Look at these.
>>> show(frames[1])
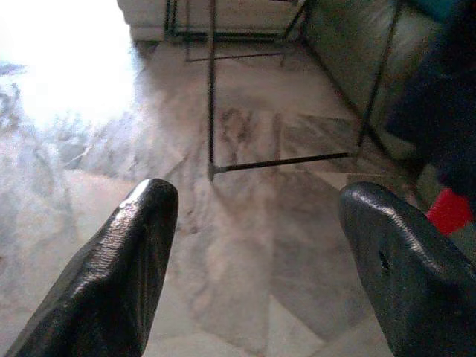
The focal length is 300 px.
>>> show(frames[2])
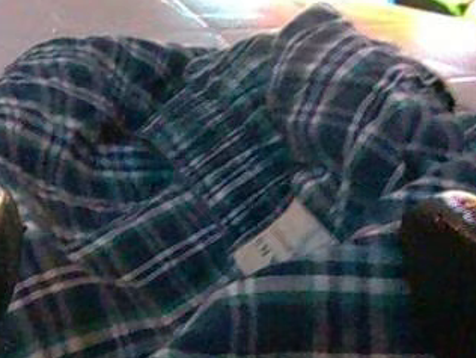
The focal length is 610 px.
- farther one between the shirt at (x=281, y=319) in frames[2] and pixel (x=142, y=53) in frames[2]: Pixel (x=142, y=53) in frames[2].
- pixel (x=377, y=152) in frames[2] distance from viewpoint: 17.5 centimetres.
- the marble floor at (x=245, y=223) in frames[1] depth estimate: 86.8 centimetres.
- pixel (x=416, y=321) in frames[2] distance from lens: 9.8 centimetres.
